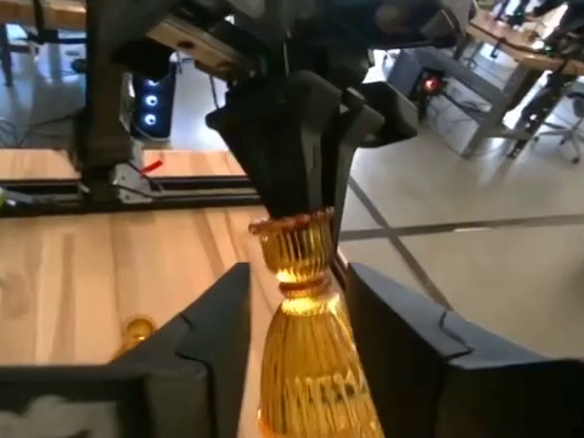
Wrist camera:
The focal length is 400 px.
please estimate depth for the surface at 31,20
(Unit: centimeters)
around 129 cm
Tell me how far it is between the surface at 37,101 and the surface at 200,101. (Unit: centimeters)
around 106 cm
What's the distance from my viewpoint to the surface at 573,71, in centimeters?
around 298 cm
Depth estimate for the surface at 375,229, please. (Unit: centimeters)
around 223 cm
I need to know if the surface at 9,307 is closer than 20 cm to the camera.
no
